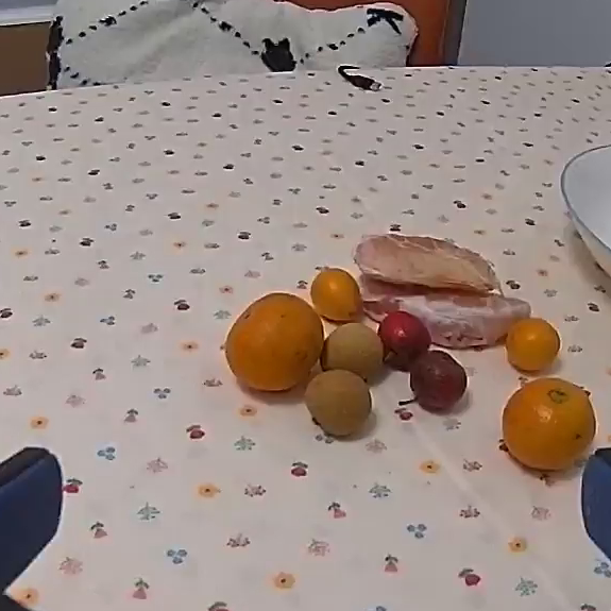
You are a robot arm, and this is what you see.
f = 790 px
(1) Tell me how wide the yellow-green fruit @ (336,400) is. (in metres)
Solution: Approx. 0.027 metres
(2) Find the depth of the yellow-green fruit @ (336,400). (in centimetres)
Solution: Approx. 31.8 centimetres
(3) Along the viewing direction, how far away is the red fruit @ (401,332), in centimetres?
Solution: Approx. 35.7 centimetres
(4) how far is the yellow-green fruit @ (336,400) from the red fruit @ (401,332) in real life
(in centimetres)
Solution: Approx. 5.5 centimetres
